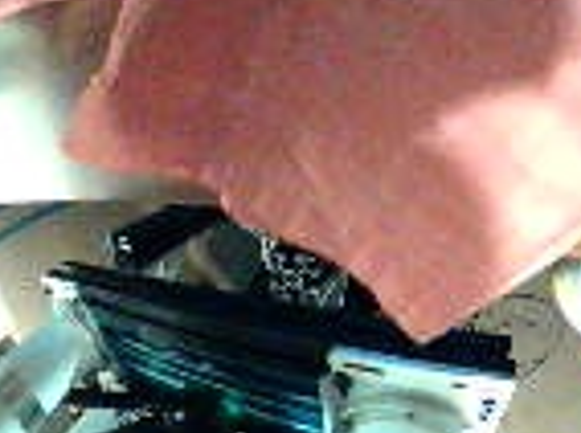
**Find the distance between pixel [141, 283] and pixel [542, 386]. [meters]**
1.217 m

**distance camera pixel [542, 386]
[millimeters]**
726 mm

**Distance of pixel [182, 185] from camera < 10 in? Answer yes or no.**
Yes

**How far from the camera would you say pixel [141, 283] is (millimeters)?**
336 mm

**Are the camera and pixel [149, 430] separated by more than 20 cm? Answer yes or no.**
Yes

